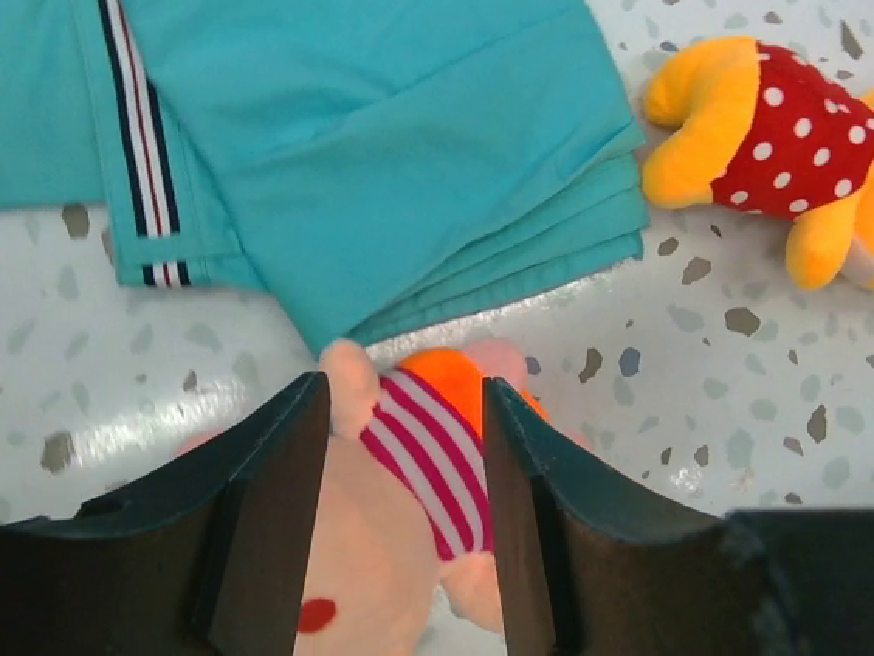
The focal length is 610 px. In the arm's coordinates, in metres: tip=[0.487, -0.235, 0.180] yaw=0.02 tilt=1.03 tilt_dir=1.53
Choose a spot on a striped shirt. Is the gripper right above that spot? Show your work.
Striped shirt: at (419, 438)
Going straight down, the gripper lands at: (388, 394)
Gap right in the picture ≈ 0.012 m
Gap up in the picture ≈ -0.017 m
Picture right, in the arm's axes = (cos(yaw), sin(yaw)) = (cos(0.02), sin(0.02)) = (1.000, 0.020)
Picture up, in the arm's axes = (-sin(yaw), cos(yaw)) = (-0.020, 1.000)
Move = gap right × picture right + gap up × picture up = 0.012 × (1.000, 0.020) + (-0.017) × (-0.020, 1.000) = (0.012, -0.017) m
Target = tip + move = (0.487, -0.235) + (0.012, -0.017) = (0.499, -0.252) m
Length of the move = √(0.012² + (-0.017)²) = 0.021 m
Lined up (within 0.02 m)? 0.021 ≥ 0.02, so no
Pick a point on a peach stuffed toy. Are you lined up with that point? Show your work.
Peach stuffed toy: at (774, 140)
Going straight down, the gripper lands at: (388, 394)
Gap right in the picture ≈ 0.172 m
Gap up in the picture ≈ 0.113 m
Picture right, in the arm's axes = (cos(yaw), sin(yaw)) = (cos(0.02), sin(0.02)) = (1.000, 0.020)
Picture up, in the arm's axes = (-sin(yaw), cos(yaw)) = (-0.020, 1.000)
Move = gap right × picture right + gap up × picture up = 0.172 × (1.000, 0.020) + 0.113 × (-0.020, 1.000) = (0.170, 0.116) m
Target = tip + move = (0.487, -0.235) + (0.170, 0.116) = (0.657, -0.119) m
Length of the move = √(0.170² + 0.116²) = 0.206 m
Lined up (within 0.02 m)? 0.206 ≥ 0.02, so no
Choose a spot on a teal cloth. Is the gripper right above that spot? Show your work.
Teal cloth: at (399, 127)
Going straight down, the gripper lands at: (388, 394)
Gap right in the picture ≈ 0.003 m
Gap up in the picture ≈ 0.118 m
Picture right, in the arm's axes = (cos(yaw), sin(yaw)) = (cos(0.02), sin(0.02)) = (1.000, 0.020)
Picture up, in the arm's axes = (-sin(yaw), cos(yaw)) = (-0.020, 1.000)
Move = gap right × picture right + gap up × picture up = 0.003 × (1.000, 0.020) + 0.118 × (-0.020, 1.000) = (0.001, 0.118) m
Target = tip + move = (0.487, -0.235) + (0.001, 0.118) = (0.488, -0.117) m
Length of the move = √(0.001² + 0.118²) = 0.118 m
Lined up (within 0.02 m)? 0.118 ≥ 0.02, so no
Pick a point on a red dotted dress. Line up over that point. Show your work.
Red dotted dress: at (805, 155)
Going straight down, the gripper lands at: (388, 394)
Gap right in the picture ≈ 0.190 m
Gap up in the picture ≈ 0.108 m
Picture right, in the arm's axes = (cos(yaw), sin(yaw)) = (cos(0.02), sin(0.02)) = (1.000, 0.020)
Picture up, in the arm's axes = (-sin(yaw), cos(yaw)) = (-0.020, 1.000)
Move = gap right × picture right + gap up × picture up = 0.190 × (1.000, 0.020) + 0.108 × (-0.020, 1.000) = (0.188, 0.112) m
Target = tip + move = (0.487, -0.235) + (0.188, 0.112) = (0.675, -0.123) m
Length of the move = √(0.188² + 0.112²) = 0.219 m
Lined up already (within 0.02 m)? 0.219 ≥ 0.02, so no
